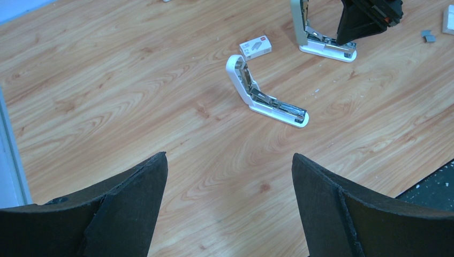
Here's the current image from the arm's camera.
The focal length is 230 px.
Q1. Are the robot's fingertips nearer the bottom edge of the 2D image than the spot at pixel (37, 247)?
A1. No.

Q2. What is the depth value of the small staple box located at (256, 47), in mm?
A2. It's 434 millimeters away.

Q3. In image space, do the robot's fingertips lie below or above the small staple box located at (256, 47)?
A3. In the photo, the robot's fingertips are below the small staple box located at (256, 47).

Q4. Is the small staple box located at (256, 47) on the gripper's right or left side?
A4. Right, that's it.

